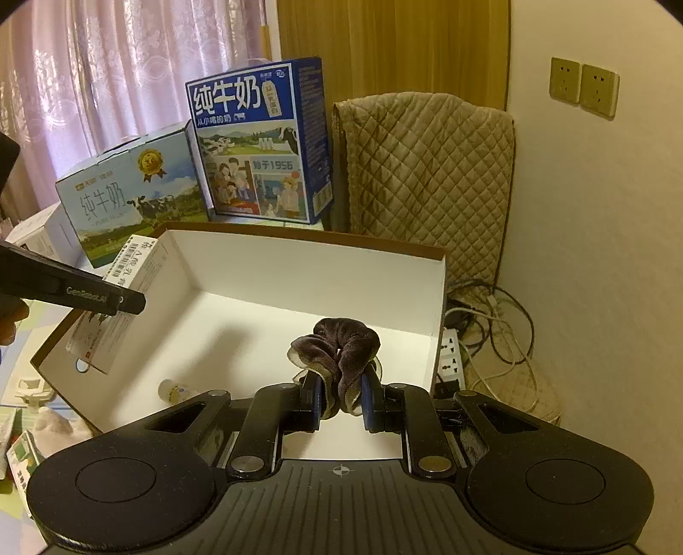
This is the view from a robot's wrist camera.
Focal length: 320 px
Calculate the distance from the surface at (470,69) to the power strip located at (452,359). (in millimetres)
=> 619 mm
I'd like the distance from the camera to the surface at (296,52). (in millimetres)
=> 454 mm
The white box located at (316,269) is how far from the camera? (in millimetres)
=> 326 mm
